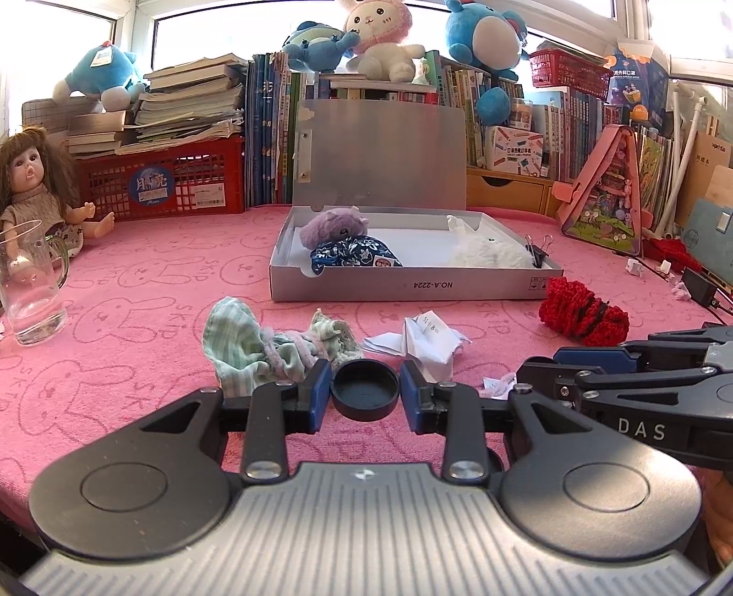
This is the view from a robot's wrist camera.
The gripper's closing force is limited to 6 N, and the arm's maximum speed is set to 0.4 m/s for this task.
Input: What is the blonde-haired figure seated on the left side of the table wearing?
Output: The doll seated on the left has brown hair rather than blonde, and it is wearing a brownish outfit.
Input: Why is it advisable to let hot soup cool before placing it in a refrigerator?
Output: Hot soup can raise the temperature inside the refrigerator and warm the other food stored there.
Input: How much further away from here is the pink triangular case at <604, 197> than the black round cap at <365, 389>, in cm?
Output: 37.1
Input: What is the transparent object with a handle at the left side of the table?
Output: A glass mug
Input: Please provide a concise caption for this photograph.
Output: A robotic gripper faces a pink-covered table holding a shallow box and assorted items, with books and plush toys behind.
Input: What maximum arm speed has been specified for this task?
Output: The maximum arm speed has been specified as 0.4 m/s.
